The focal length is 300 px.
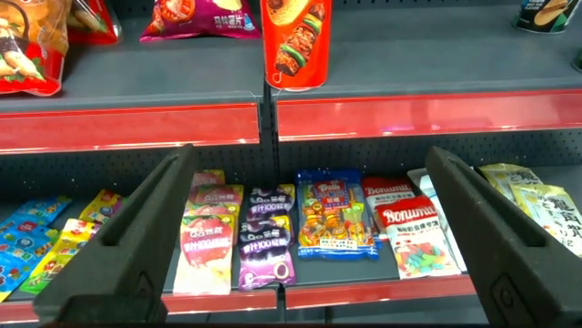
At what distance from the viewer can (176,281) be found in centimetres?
57.5

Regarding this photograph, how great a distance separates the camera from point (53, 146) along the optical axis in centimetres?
29.5

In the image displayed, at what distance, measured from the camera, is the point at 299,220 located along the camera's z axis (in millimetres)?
650

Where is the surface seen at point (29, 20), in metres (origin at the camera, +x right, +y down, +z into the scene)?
(-0.280, -0.158, 0.312)

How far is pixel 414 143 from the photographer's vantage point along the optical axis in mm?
736

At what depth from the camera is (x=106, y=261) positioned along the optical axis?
0.070 meters

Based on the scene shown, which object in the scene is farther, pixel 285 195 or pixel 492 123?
pixel 285 195

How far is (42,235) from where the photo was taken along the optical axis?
67.9 cm

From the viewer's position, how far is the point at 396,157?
761 millimetres

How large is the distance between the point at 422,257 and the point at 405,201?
0.127m

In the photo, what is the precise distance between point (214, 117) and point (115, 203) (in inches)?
22.73

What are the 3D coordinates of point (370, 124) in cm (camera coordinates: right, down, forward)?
(7.7, -4.4, 29.1)

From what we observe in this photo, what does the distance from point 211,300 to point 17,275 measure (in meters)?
0.430

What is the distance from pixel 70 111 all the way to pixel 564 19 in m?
0.621

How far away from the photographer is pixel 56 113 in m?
0.285

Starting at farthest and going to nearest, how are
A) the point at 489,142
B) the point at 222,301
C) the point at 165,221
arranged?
the point at 489,142 → the point at 222,301 → the point at 165,221

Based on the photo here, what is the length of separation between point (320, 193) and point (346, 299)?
23.1 cm

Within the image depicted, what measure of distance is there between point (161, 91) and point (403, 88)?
0.240 metres

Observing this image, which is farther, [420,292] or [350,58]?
[420,292]

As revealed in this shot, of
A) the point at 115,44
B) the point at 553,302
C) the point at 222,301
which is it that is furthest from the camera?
the point at 222,301

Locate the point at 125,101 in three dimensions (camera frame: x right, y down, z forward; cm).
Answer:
(-16.2, -6.6, 28.3)

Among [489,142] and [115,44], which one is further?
[489,142]

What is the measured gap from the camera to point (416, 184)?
71.8 cm
